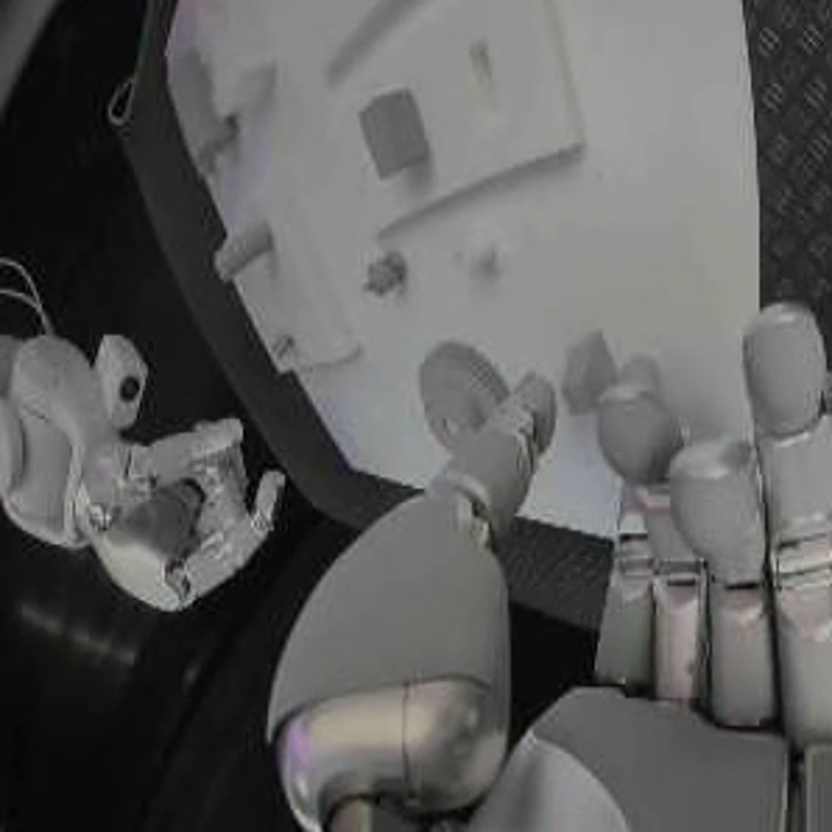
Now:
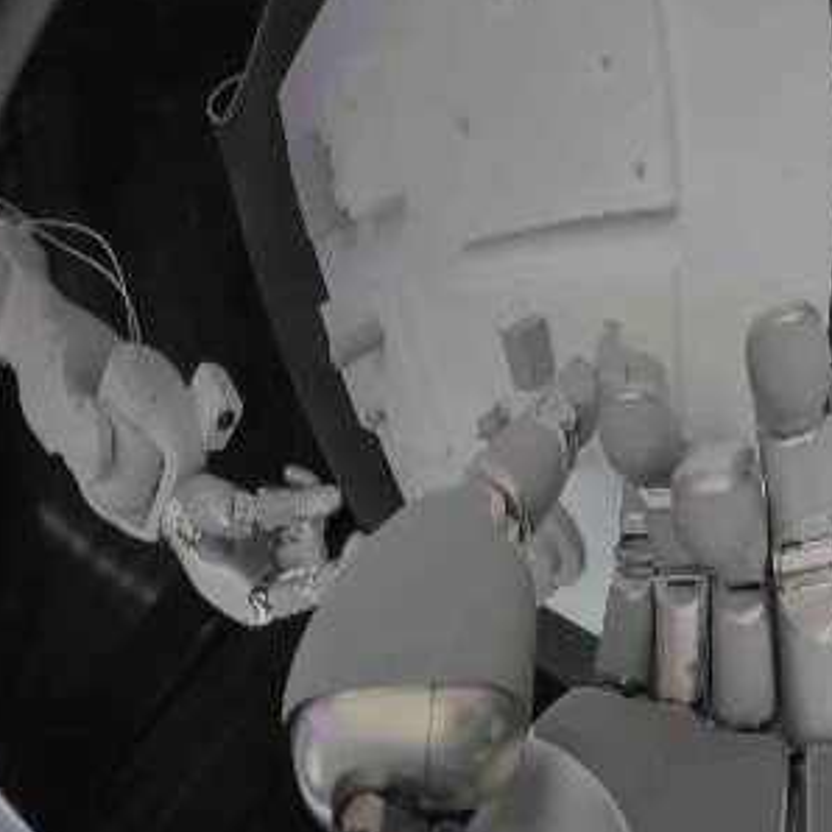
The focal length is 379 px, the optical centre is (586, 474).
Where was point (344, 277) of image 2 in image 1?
[235, 198]
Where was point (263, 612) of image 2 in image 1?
[184, 592]
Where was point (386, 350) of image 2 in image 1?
[277, 252]
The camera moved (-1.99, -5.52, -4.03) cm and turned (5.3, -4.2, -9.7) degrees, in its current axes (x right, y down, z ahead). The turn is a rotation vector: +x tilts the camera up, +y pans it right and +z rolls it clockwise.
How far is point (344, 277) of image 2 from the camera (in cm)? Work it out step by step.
Match in image 1: (235, 198)
Lens distortion: too large to triangulate
Estimated depth ≈ 25.5 cm
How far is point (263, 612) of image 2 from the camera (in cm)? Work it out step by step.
Match in image 1: (184, 592)
Lens distortion: too large to triangulate
Estimated depth ≈ 22.5 cm
